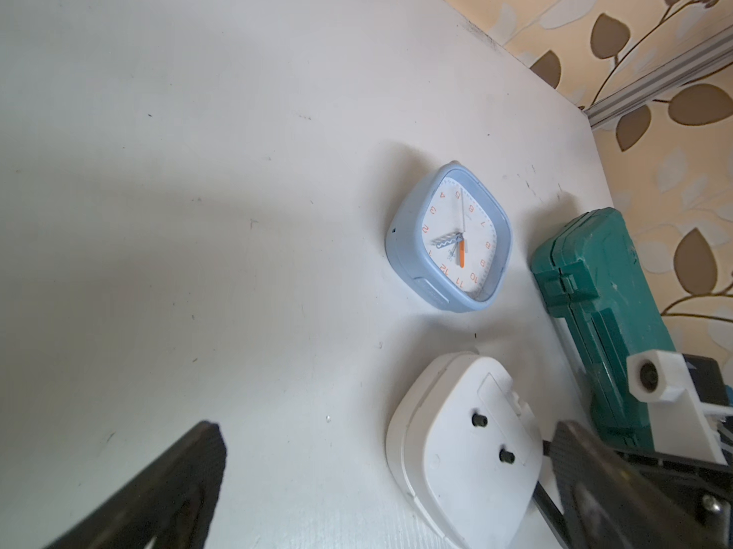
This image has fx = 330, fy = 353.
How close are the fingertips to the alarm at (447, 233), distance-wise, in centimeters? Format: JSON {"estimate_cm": 16.7}
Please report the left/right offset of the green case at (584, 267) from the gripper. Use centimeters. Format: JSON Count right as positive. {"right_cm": 19.5}
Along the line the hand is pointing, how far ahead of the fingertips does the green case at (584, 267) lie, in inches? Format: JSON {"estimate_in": 8.9}
